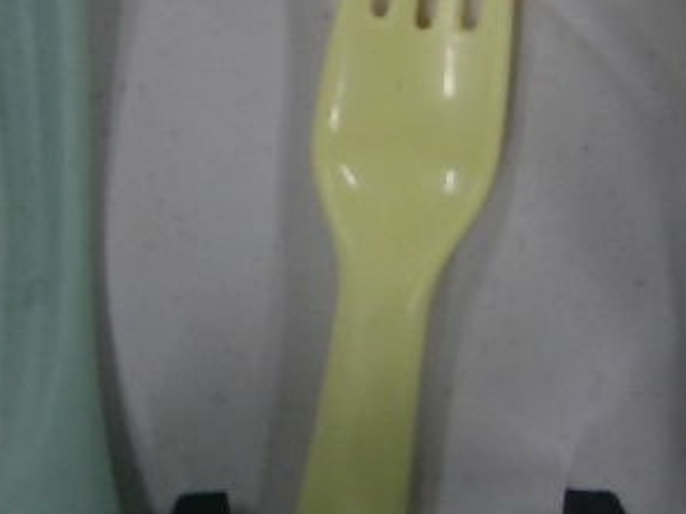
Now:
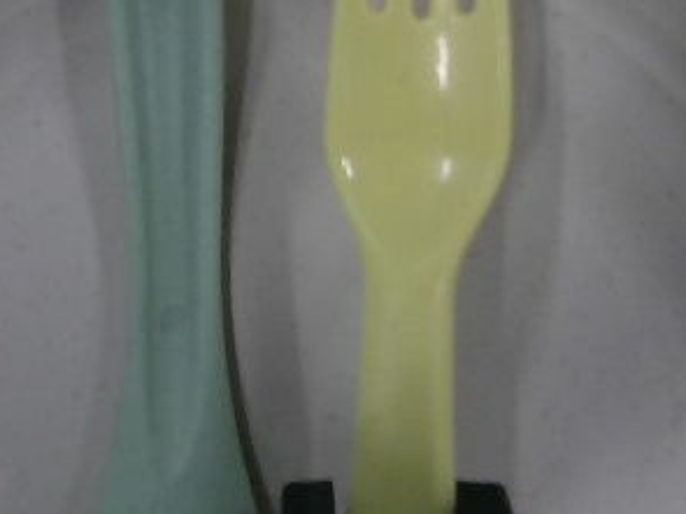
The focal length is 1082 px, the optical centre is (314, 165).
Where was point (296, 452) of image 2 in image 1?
[178, 437]
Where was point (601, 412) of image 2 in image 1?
[512, 390]
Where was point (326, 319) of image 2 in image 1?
[211, 291]
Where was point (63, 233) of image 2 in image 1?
out of view
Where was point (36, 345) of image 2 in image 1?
out of view
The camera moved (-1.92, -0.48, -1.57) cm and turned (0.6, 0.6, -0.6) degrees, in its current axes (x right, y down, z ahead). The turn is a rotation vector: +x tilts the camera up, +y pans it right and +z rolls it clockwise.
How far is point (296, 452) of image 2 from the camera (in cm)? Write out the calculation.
Same point in image 1: (178, 437)
Lens distortion: small
Corrected for the turn = (178, 437) rotated by (-0.6, -0.6, 0.6) degrees = (163, 448)
Parallax in x = 163 − 296 = -133 px
Pixels from centre = 163 − 314 = -151 px
Depth = (focal length × move right − pixels from centre × move ahead) ÷ parallax = (1082 × (-1.92) − (-151) × (-1.57)) ÷ (-133) = (-2077.44 − 237.07) ÷ (-133) = -2314.51 ÷ (-133) = 17.4 cm
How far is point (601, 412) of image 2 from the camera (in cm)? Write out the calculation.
Same point in image 1: (512, 390)
Lens distortion: small
Corrected for the turn = (512, 390) rotated by (-0.6, -0.6, 0.6) degrees = (498, 403)
Parallax in x = 498 − 601 = -103 px
Pixels from centre = 498 − 314 = 184 px
Depth = (focal length × move right − pixels from centre × move ahead) ÷ parallax = (1082 × (-1.92) − 184 × (-1.57)) ÷ (-103) = (-2077.44 − (-288.88)) ÷ (-103) = -1788.56 ÷ (-103) = 17.4 cm
